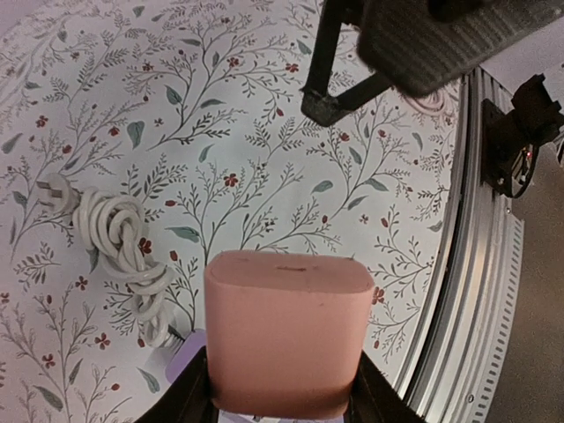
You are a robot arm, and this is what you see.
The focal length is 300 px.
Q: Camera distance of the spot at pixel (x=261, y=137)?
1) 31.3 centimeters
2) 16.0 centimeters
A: 1) 31.3 centimeters
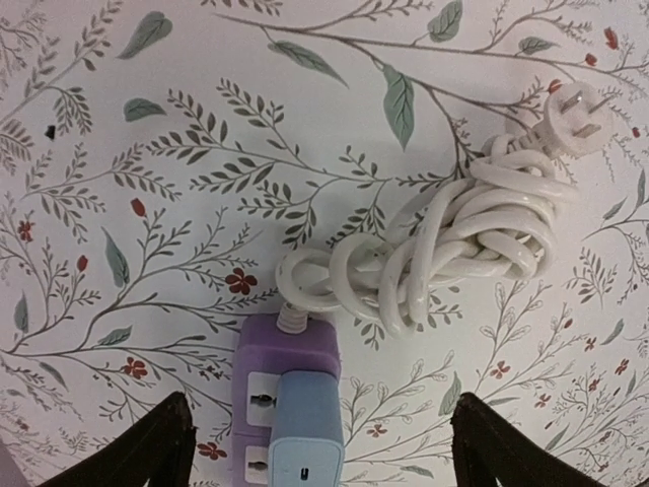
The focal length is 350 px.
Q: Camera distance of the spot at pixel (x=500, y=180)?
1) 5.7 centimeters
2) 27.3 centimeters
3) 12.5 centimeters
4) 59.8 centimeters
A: 3) 12.5 centimeters
